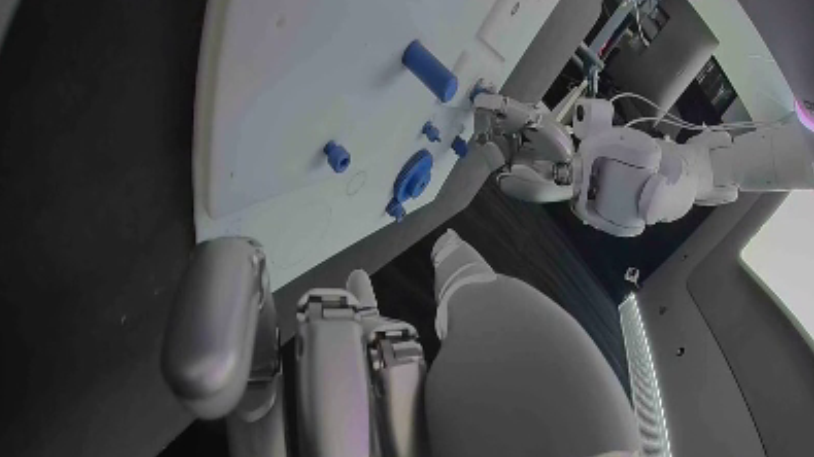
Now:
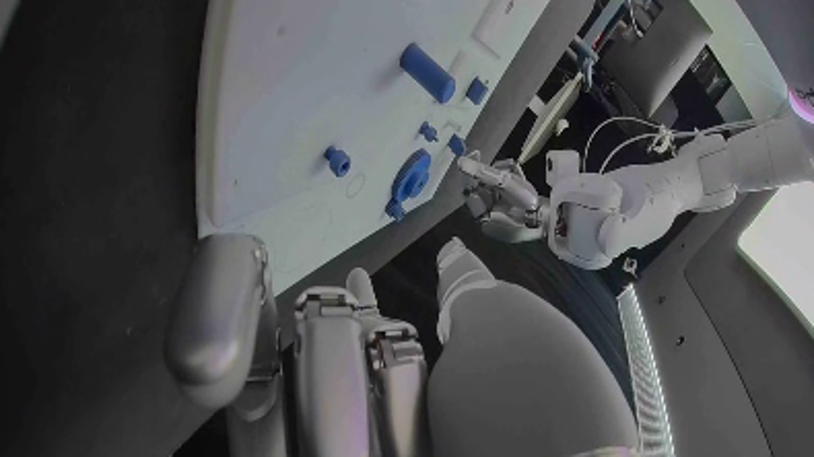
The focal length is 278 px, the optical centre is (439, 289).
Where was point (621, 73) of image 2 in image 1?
[627, 81]
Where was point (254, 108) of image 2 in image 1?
[252, 99]
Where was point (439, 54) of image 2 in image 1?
[443, 53]
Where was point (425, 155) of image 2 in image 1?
[427, 155]
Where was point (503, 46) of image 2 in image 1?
[509, 48]
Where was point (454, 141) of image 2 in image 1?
[457, 142]
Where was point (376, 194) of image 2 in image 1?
[376, 193]
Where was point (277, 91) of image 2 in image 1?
[275, 83]
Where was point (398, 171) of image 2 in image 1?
[400, 171]
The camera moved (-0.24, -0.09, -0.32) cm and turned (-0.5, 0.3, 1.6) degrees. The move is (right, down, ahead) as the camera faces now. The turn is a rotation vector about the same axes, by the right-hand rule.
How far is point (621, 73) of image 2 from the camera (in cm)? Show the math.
In image 1: (627, 81)
Lens distortion: too large to triangulate
Depth by eye ≈ 112.7 cm
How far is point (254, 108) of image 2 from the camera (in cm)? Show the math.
In image 1: (252, 99)
Lens distortion: too large to triangulate
Depth by eye ≈ 9.2 cm
